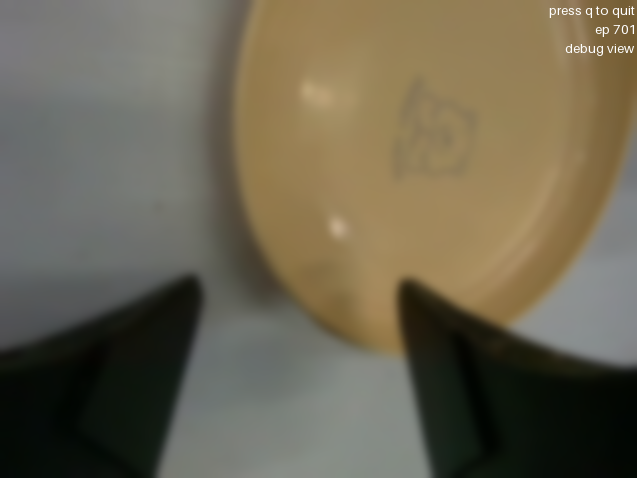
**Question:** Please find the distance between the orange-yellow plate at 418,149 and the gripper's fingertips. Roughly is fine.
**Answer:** About 3 inches from the orange-yellow plate at 418,149.

